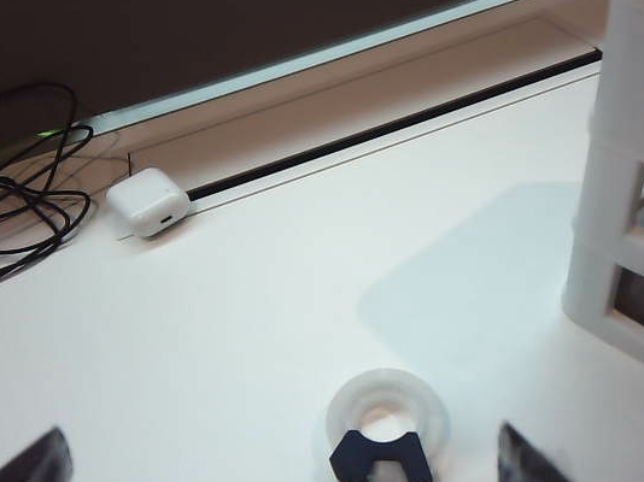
The small black clip seen at 353,458 is located 128 millimeters from the end effector's fingertips.
